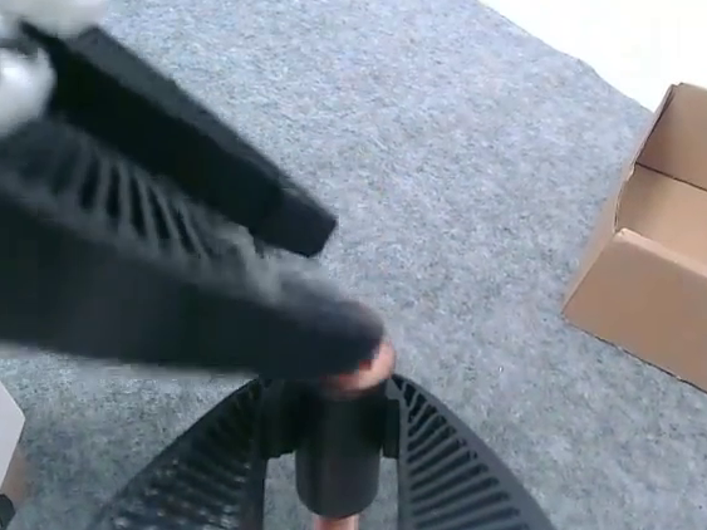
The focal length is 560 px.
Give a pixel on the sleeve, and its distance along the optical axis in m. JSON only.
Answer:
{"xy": [337, 460], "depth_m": 0.120}

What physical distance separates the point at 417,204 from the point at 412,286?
70 mm

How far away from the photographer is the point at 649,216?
14.77 inches

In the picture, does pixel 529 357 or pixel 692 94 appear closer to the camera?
pixel 529 357

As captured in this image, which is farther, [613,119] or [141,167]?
[613,119]

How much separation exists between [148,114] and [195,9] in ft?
1.398

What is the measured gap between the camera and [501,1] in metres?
0.561

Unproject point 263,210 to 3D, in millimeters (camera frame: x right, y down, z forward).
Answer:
(-19, -12, 120)

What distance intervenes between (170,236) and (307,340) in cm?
2.8

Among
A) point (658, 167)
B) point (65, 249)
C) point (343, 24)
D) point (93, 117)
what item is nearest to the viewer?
point (65, 249)

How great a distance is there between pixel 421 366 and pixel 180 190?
185mm

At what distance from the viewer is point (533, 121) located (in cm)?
43.9

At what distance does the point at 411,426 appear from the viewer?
0.106m

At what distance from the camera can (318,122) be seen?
0.397 m

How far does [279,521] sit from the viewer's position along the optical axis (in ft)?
0.720

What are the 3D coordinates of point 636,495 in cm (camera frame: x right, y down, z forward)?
(12.4, 10.2, 24.4)

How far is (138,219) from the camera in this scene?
0.079m

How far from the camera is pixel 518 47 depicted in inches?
20.53
